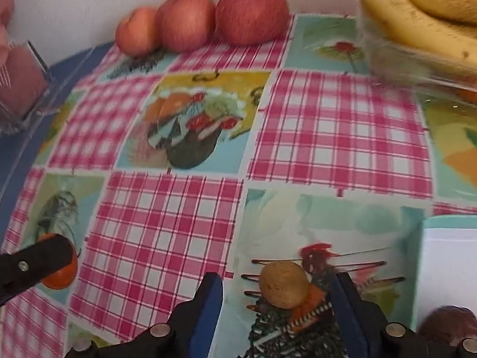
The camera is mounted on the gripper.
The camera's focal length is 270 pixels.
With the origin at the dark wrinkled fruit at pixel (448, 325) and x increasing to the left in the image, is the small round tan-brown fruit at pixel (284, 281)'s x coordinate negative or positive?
positive

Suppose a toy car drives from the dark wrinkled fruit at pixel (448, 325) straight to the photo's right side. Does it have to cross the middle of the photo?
no

